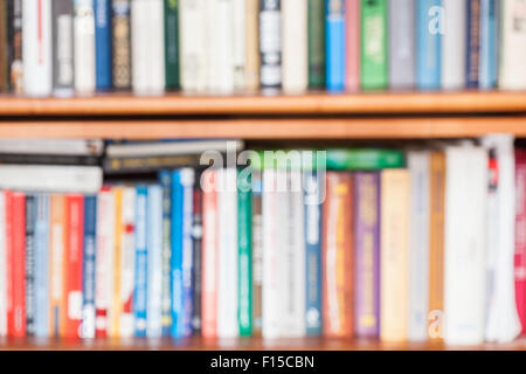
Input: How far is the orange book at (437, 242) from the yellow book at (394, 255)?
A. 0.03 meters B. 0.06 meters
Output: B
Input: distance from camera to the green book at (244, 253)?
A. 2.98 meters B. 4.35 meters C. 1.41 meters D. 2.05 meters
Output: C
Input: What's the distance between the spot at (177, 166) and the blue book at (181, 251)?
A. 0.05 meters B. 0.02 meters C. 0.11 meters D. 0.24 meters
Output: C
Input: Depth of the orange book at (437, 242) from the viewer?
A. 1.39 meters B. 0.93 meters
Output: A
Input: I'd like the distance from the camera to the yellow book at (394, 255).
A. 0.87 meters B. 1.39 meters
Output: B
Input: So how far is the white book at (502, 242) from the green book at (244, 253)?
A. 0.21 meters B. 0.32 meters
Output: B
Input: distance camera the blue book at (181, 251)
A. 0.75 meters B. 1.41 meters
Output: B
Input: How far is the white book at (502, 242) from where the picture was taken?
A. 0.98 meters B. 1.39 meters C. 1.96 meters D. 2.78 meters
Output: B
